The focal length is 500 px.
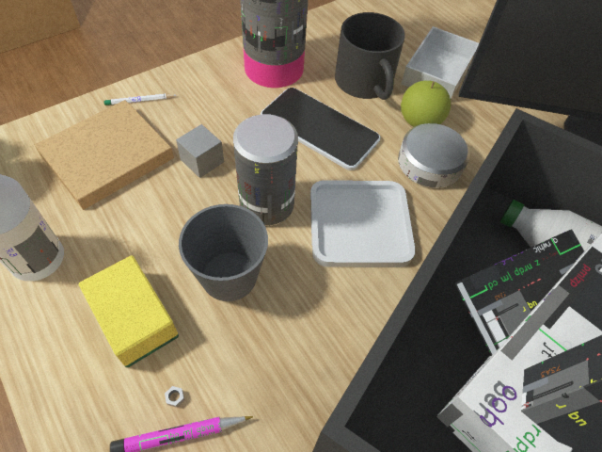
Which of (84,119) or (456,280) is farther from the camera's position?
(84,119)

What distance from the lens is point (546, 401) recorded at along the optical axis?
0.33 m

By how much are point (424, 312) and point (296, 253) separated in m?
0.15

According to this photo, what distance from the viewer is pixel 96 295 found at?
0.49 m

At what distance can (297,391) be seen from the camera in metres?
0.48

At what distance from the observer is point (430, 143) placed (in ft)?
2.04

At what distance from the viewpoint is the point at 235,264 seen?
553mm

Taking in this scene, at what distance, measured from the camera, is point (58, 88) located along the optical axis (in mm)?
1836

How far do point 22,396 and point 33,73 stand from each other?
5.730 feet

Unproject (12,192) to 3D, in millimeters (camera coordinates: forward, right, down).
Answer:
(453, -263, -30)

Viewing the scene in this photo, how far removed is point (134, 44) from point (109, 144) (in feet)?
5.14

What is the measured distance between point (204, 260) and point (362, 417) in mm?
229

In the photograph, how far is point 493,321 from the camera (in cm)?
41.7

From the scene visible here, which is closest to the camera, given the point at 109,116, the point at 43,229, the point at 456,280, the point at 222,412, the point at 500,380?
the point at 500,380

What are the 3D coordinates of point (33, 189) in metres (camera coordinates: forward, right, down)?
(0.599, -0.323, -0.044)

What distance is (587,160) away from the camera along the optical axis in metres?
0.52

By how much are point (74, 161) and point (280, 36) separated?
301mm

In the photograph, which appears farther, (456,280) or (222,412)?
(456,280)

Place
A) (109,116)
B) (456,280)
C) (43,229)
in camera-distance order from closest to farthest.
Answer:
1. (43,229)
2. (456,280)
3. (109,116)

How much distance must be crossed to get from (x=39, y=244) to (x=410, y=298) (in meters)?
0.37

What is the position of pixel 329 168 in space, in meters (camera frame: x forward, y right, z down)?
(0.639, 0.037, -0.074)

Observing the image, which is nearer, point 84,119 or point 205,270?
point 205,270

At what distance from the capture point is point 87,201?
582 mm
